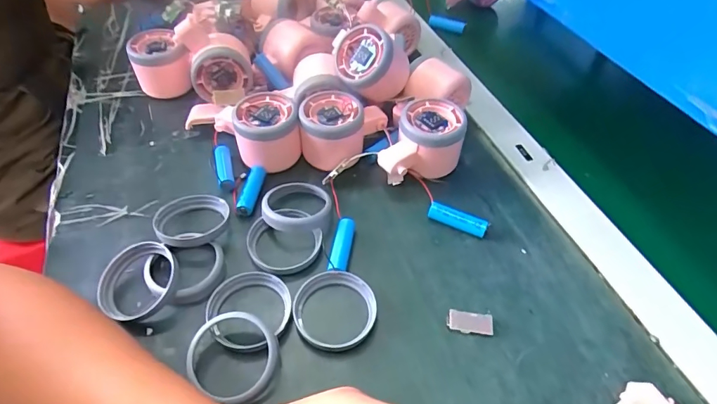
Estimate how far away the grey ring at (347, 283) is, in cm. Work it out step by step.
Opposite edges: (292, 311), (377, 311)
Physical size: about 6.1 cm
Size in pixels = 377 - 292 = 85 px
Focal length: about 440 px
Distance from the camera = focal length * physical size / size in pixels = 440 * 6.1 / 85 = 31.6 cm
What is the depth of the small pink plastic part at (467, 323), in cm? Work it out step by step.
Opposite edges: (446, 319), (493, 326)
Physical size: about 3.4 cm
Size in pixels = sqrt((493 - 446)^2 + (326 - 319)^2) = 48 px
Distance from the camera = focal length * physical size / size in pixels = 440 * 3.4 / 48 = 31.2 cm
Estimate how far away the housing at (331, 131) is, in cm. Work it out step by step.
Opposite edges: (329, 90), (329, 172)
Physical size: about 7.4 cm
Size in pixels = 172 - 90 = 82 px
Distance from the camera = focal length * physical size / size in pixels = 440 * 7.4 / 82 = 39.7 cm
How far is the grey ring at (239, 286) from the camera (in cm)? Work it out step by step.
Opposite edges: (205, 311), (291, 311)
Physical size: about 6.1 cm
Size in pixels = 291 - 205 = 86 px
Distance from the camera = focal length * physical size / size in pixels = 440 * 6.1 / 86 = 31.2 cm
